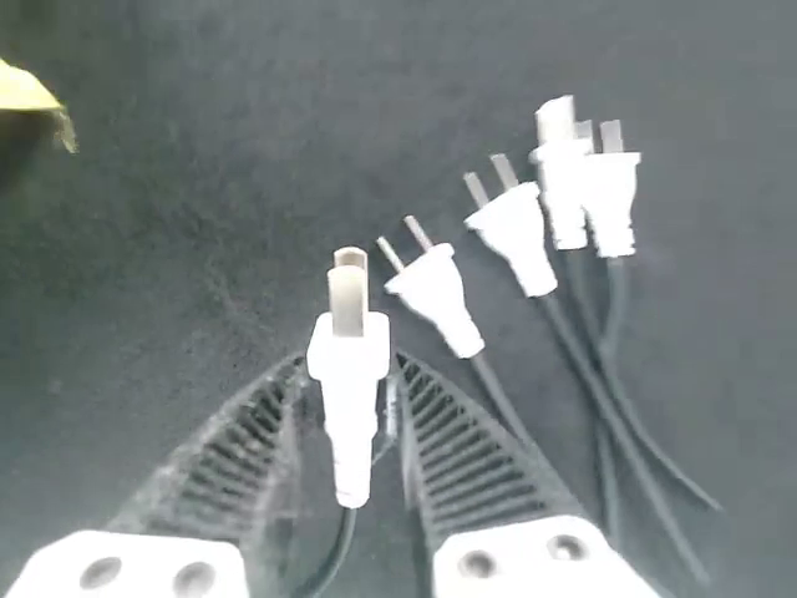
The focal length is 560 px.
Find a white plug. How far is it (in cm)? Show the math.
Pixel: (511, 223)
Edge pixels: (491, 248), (539, 207)
Apparent size = √((539 − 491)² + (248 − 207)²) = 63 px
Real size ≈ 2.3 cm
Distance from the camera = focal length × real size / apparent size = 560 × 2.3 / 63 = 20.4 cm
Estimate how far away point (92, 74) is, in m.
0.162
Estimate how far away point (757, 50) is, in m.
0.228
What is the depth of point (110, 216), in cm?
16.6
